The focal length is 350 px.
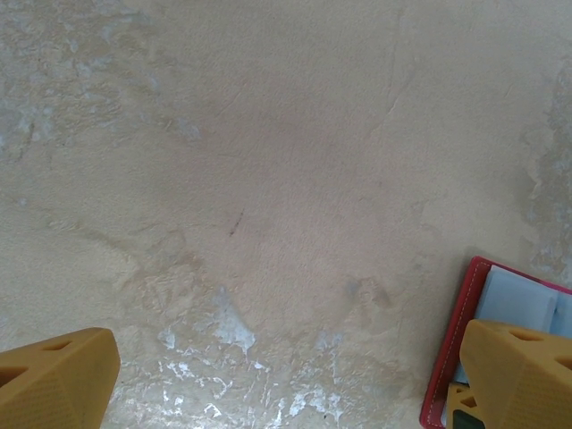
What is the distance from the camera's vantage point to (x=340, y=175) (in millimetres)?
192

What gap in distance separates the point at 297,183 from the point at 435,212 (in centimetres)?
8.7

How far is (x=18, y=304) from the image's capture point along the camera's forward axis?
152 millimetres

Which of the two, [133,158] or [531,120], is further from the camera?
[531,120]

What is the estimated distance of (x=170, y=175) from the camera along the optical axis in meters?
0.169

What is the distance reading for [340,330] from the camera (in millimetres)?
190

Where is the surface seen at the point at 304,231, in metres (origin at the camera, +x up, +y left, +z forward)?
(-0.010, -0.012, 0.186)

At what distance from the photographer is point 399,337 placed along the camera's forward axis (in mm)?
199

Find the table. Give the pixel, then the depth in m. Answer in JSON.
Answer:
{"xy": [268, 179], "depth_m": 0.181}

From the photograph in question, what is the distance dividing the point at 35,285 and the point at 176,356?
7.1 cm

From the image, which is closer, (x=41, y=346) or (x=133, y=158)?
(x=41, y=346)

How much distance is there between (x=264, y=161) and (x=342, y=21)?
0.092 meters

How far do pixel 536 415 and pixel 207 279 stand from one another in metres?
0.137

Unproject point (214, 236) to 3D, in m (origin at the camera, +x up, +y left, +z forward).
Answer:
(-0.012, 0.034, 0.174)

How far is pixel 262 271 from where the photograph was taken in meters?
0.180

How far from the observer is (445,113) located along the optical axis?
0.210m

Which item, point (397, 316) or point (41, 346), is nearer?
point (41, 346)

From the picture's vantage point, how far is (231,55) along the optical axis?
0.583ft
